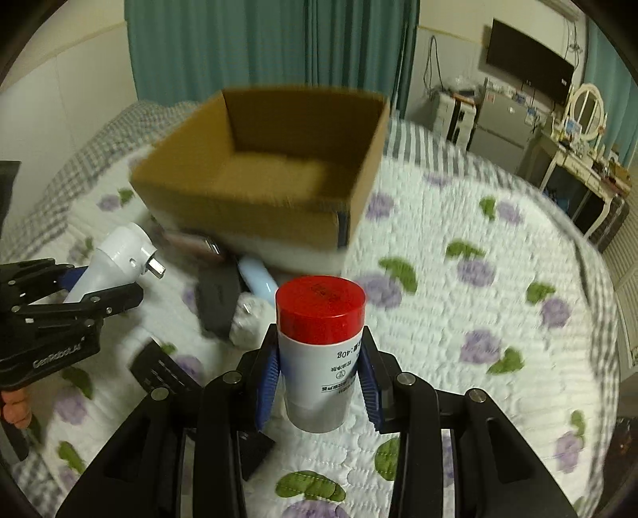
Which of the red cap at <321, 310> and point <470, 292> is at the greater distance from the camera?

Point <470, 292>.

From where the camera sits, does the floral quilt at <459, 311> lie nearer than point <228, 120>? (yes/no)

Yes.

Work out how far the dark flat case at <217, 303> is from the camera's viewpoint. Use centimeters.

19.9 centimeters.

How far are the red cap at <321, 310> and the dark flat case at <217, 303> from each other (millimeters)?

146 millimeters.

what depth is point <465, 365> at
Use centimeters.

17.4 centimeters.

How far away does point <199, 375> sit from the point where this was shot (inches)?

6.9 inches.

